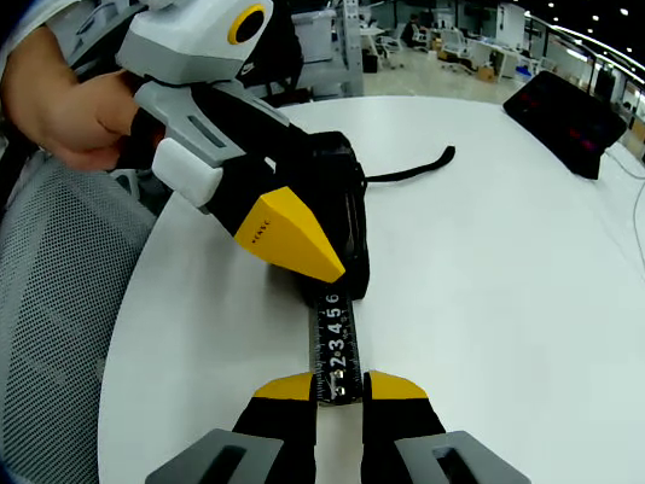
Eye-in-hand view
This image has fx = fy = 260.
From where the picture was taken, the point at (164, 221) is about 25cm away.
Relative to the camera, the point at (413, 157) sits at a depth of 26cm.
The point at (140, 264) sits 21cm from the camera.
